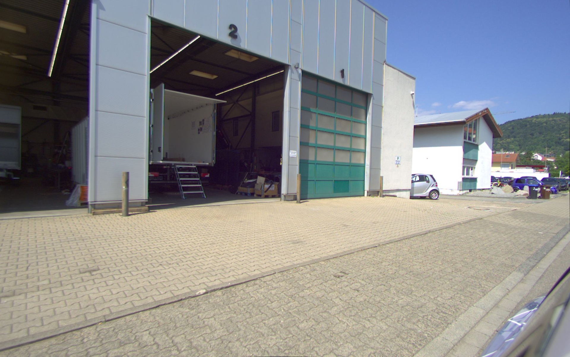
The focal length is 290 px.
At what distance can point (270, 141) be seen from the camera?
21508 millimetres

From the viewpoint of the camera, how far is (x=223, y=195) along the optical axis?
12349mm

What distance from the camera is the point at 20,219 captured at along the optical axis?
5947 millimetres

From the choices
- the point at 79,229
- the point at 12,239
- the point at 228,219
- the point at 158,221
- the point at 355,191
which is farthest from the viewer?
the point at 355,191

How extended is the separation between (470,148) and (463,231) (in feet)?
62.3

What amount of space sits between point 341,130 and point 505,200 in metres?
12.2

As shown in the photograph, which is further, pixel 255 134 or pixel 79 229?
pixel 255 134

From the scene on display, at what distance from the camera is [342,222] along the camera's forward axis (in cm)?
757

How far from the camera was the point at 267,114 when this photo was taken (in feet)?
71.5

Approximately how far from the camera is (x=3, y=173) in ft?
41.1

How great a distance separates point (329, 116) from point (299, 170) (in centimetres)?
277

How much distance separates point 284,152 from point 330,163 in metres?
2.78

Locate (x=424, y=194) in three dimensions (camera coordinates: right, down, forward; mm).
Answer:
(8793, 1159, 18040)

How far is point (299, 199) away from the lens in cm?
1043

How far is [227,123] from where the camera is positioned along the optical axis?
2615cm

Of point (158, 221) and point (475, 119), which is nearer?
point (158, 221)

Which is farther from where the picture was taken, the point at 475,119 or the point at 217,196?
the point at 475,119

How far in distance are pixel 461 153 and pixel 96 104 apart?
2375 cm

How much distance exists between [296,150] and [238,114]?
15.1 metres

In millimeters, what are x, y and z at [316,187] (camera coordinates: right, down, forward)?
(1418, 474, 11961)

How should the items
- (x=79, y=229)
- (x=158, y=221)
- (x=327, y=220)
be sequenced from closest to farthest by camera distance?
(x=79, y=229), (x=158, y=221), (x=327, y=220)

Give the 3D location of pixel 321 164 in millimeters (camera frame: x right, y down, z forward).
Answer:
(1647, -402, 12113)

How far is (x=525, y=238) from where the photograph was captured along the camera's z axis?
7124 millimetres
